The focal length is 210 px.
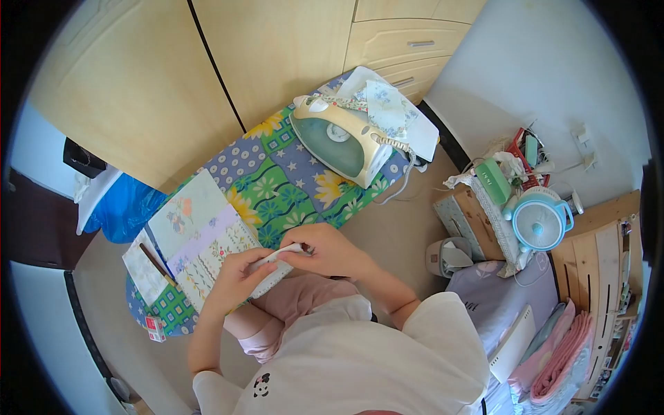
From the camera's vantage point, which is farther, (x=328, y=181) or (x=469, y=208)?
(x=469, y=208)

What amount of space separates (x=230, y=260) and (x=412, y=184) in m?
0.95

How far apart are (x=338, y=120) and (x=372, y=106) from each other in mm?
166

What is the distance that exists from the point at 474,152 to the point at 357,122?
2.745 ft

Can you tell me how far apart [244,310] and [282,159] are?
39.0cm

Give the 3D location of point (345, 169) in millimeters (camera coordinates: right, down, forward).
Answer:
(27, -83, 405)

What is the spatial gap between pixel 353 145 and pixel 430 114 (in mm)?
900

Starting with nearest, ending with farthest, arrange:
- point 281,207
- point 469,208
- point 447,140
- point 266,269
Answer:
point 266,269, point 281,207, point 469,208, point 447,140

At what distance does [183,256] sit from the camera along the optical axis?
1.184ft

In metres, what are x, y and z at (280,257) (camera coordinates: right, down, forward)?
(-0.071, 0.063, 0.284)

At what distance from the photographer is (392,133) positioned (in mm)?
447

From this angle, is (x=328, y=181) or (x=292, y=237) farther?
(x=328, y=181)

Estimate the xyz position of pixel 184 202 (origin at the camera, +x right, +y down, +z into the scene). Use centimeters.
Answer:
(-32.5, -2.2, 38.6)

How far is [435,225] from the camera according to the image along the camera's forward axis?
3.107 ft

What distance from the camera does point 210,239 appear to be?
37.7 cm

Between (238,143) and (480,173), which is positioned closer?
(238,143)

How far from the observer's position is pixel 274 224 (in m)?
0.40

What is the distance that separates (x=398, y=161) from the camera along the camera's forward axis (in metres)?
0.45

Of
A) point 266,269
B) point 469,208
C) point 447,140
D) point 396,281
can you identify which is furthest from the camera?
point 447,140

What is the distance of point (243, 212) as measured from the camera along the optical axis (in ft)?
1.32

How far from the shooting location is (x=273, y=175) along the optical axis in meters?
0.43

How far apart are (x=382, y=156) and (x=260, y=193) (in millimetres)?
253

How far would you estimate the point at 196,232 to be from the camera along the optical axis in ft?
1.23
